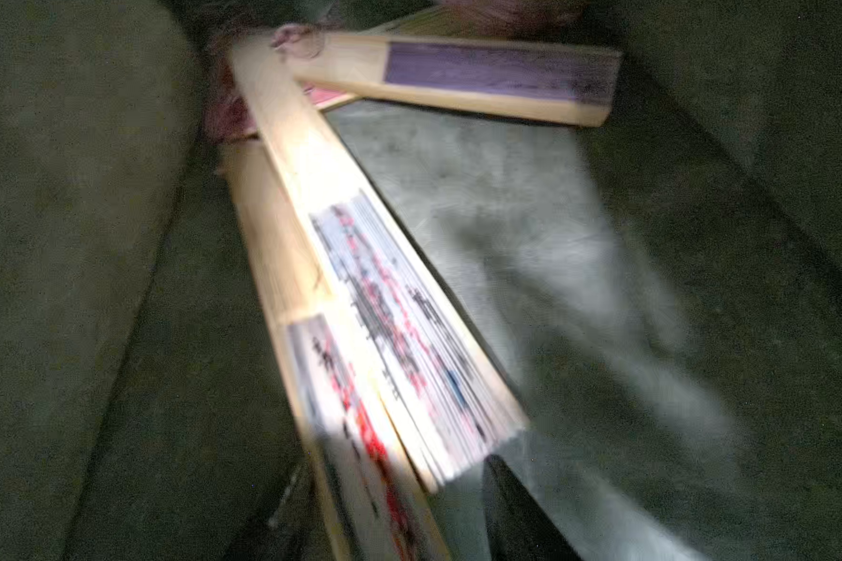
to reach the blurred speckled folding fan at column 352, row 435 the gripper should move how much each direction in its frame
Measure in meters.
Head 0.011 m to the left, 0.005 m up and 0.006 m forward.
